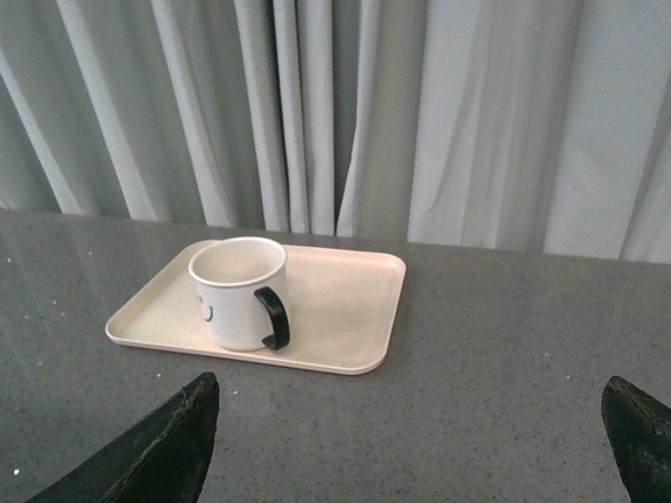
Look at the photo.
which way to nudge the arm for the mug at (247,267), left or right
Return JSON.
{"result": "left"}
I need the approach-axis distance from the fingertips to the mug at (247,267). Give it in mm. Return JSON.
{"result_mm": 367}
